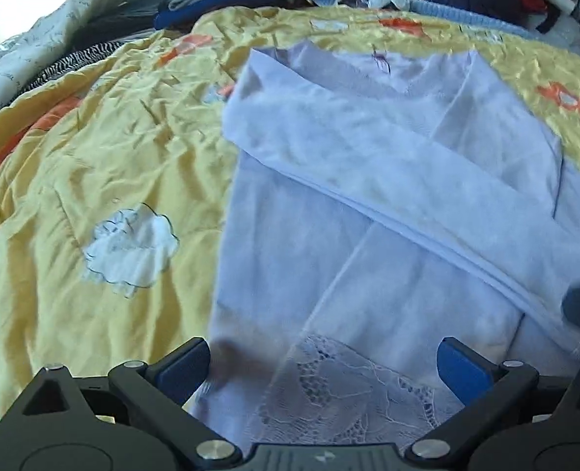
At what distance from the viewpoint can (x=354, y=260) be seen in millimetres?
193

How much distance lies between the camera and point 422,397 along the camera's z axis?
138 mm

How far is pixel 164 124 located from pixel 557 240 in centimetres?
32.4

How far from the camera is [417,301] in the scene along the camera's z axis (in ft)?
0.565

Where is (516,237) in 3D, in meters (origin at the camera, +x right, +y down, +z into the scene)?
(0.141, 0.000, 0.199)

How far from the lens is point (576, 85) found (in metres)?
0.426

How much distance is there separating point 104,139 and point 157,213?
13.6 cm

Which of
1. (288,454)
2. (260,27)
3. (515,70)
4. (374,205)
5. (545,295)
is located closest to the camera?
(288,454)

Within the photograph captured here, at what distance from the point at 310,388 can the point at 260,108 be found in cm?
23.4

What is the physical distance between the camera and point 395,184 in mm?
235

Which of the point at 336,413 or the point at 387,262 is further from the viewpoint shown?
the point at 387,262

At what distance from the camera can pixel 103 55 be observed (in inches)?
26.11

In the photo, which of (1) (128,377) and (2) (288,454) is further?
(1) (128,377)

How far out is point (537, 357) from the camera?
145 millimetres

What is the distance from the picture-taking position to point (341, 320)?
0.168 m

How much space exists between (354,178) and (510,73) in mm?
374

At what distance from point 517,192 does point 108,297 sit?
0.911ft

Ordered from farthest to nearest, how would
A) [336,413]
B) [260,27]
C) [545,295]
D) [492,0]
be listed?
1. [492,0]
2. [260,27]
3. [545,295]
4. [336,413]

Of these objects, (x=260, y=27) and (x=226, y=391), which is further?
(x=260, y=27)

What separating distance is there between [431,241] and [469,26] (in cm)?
66.4

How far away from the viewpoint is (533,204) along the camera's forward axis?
221 millimetres

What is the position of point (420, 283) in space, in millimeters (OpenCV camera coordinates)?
(67, 25, 180)

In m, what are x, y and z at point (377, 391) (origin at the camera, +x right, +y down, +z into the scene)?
(0.036, 0.066, 0.142)
